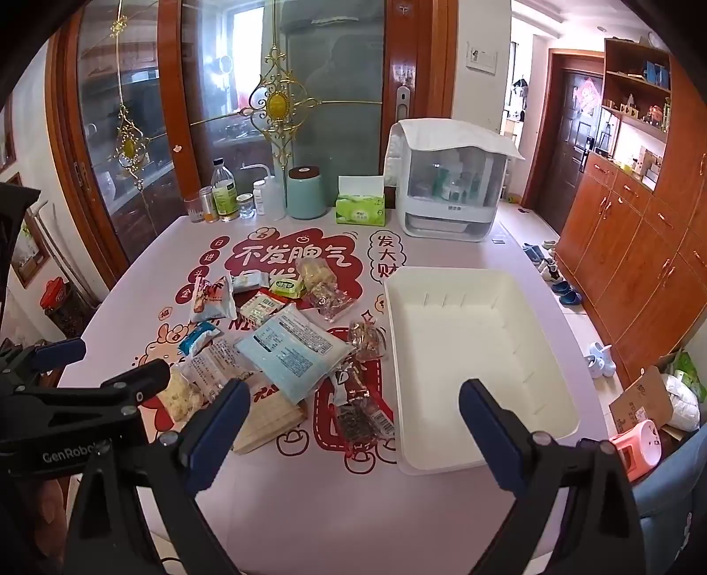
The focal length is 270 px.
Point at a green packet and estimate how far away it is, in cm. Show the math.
Pixel: (364, 210)
Endpoints: (335, 210), (384, 211)
Size in pixels = sqrt((384 - 335)**2 + (211 - 210)**2) = 49 px
Actual size ~ 12.6 cm
Depth = focal length * actual size / size in pixels = 270 * 12.6 / 49 = 69.4 cm
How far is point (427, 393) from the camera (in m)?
0.37
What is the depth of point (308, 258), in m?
0.55
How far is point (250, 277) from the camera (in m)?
0.52
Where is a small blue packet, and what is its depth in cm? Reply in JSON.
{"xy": [204, 332], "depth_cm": 41.5}
